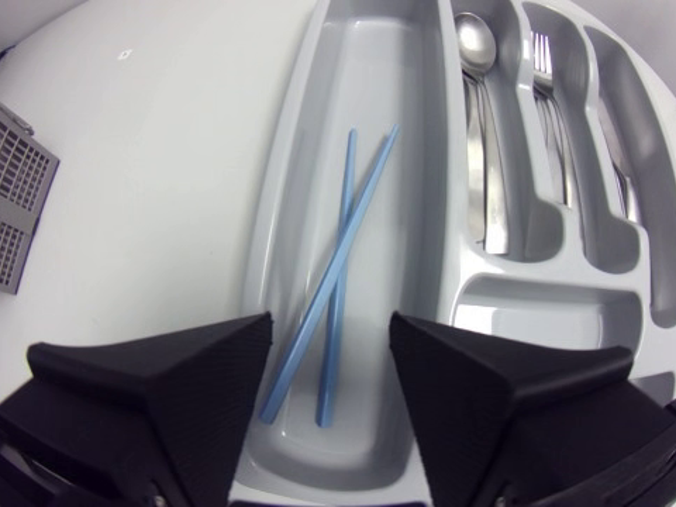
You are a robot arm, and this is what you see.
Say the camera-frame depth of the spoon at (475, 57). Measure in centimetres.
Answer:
19.6 centimetres
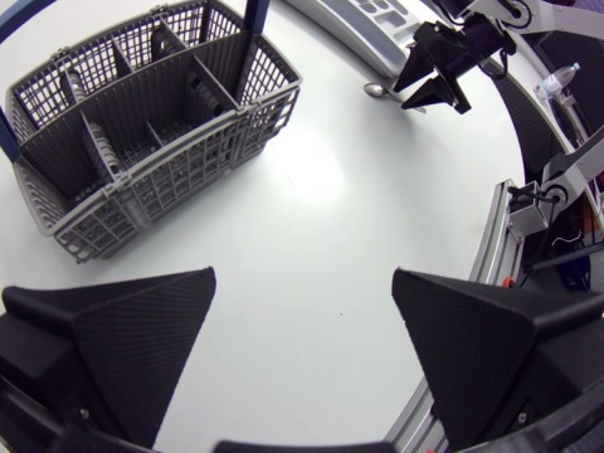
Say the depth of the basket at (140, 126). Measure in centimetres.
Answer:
20.4 centimetres
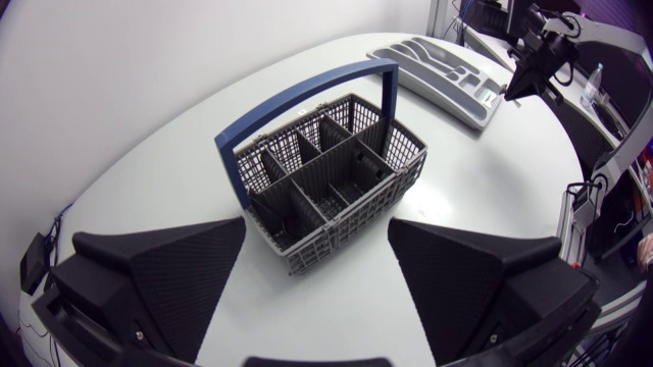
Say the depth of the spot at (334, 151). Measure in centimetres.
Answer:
27.6 centimetres
